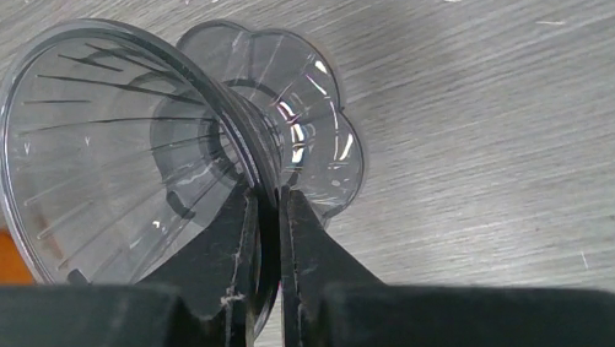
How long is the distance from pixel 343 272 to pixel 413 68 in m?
0.216

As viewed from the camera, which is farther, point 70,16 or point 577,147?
point 70,16

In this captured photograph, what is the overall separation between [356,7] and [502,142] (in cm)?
10.6

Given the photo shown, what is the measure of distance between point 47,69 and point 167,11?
20.4 cm

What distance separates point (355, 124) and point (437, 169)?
0.169 ft

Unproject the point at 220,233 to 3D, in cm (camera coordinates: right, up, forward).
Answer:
(-1.7, -1.2, 10.5)

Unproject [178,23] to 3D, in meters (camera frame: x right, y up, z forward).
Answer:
(-0.085, 0.099, 0.340)

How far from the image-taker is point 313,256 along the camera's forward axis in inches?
3.71

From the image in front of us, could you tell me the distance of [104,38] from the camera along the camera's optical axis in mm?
145

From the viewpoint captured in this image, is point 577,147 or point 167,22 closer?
point 577,147

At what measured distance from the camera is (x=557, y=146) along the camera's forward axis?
26.3cm

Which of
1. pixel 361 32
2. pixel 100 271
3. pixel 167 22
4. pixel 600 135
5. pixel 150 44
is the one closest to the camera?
pixel 150 44

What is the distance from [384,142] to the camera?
0.297 metres

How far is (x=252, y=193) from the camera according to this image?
13.2 cm

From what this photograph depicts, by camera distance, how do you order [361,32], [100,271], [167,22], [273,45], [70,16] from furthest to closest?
[70,16], [167,22], [361,32], [273,45], [100,271]

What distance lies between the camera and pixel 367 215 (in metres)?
0.308

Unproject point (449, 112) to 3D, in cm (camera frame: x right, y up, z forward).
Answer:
(7.4, 3.2, 28.0)

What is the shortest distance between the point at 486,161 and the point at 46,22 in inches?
13.03

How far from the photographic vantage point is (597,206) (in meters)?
0.260

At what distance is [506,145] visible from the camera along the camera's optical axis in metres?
0.272

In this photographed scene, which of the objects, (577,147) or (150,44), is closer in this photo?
(150,44)

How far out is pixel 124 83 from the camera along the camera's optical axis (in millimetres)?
169

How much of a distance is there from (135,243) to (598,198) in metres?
0.212
